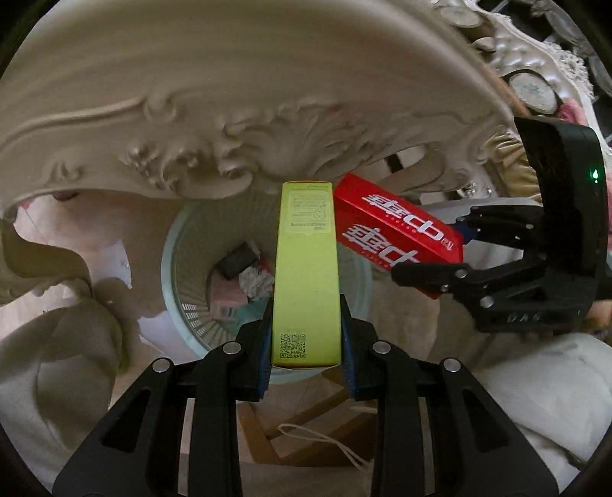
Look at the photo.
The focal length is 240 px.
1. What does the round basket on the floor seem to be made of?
Plastic
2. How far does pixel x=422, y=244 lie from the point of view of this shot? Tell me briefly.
Maybe 0.133 m.
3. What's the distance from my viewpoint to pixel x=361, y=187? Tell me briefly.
It's roughly 0.160 m from the lens.
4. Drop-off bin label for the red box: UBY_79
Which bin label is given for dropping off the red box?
UBY_79
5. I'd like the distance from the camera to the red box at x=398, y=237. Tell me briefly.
Estimated at 0.139 m.
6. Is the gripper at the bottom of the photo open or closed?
Partly open, holding a box
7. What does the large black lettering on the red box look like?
The large lettering on the red box is white, not black.
